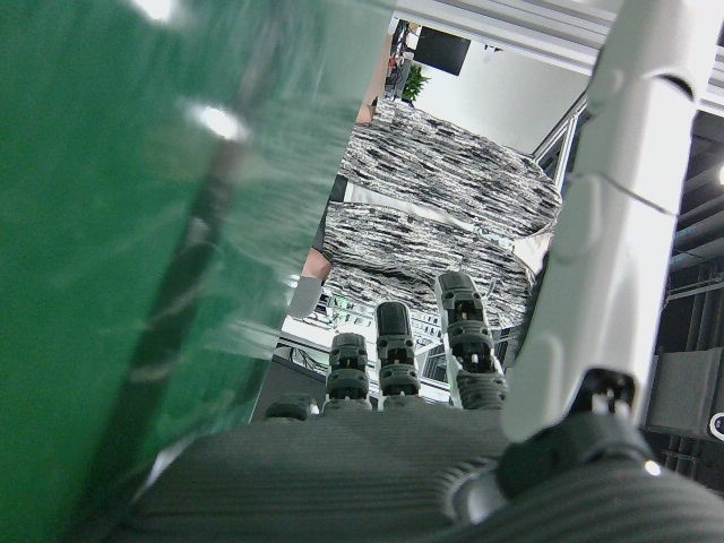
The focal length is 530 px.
Operator: Tell me if the surface at [177, 138] is nearer to the camera than 14cm.
Robot: yes
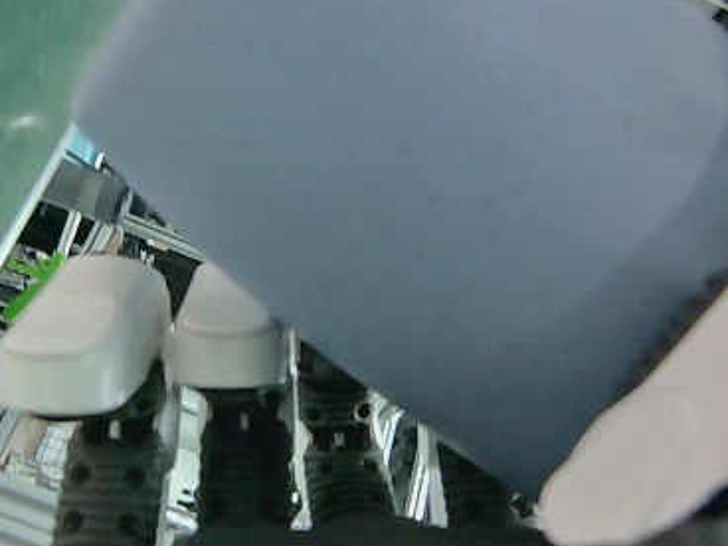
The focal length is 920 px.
Operator: Tell me if the surface at [515, 519] is nearer to the camera than 8cm.
Robot: no
